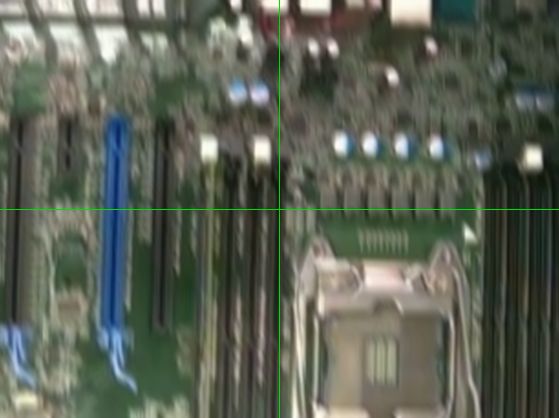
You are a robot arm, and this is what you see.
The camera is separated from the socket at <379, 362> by 315 mm.
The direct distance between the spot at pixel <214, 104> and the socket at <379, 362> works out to 133 mm.
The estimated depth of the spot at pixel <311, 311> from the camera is 313 mm.
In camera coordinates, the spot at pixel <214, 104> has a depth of 321 mm.
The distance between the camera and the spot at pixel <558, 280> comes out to 331 mm.
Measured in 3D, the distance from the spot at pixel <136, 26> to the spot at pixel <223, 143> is 65 mm.
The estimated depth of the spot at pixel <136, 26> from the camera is 320 mm.
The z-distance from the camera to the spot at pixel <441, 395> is 317 mm.
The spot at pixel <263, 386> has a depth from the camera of 307 mm.
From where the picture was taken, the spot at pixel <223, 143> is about 316 mm away.
